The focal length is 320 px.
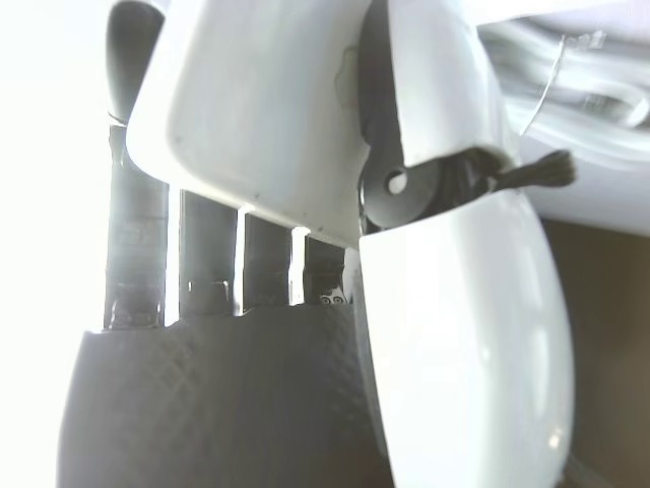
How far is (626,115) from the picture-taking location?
0.184 metres

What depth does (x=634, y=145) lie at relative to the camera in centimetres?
19.1

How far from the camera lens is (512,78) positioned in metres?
0.184

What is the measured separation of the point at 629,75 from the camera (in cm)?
16.6

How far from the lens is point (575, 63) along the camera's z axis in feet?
0.560

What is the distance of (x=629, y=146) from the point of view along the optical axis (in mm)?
192

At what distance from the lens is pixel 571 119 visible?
0.190 metres
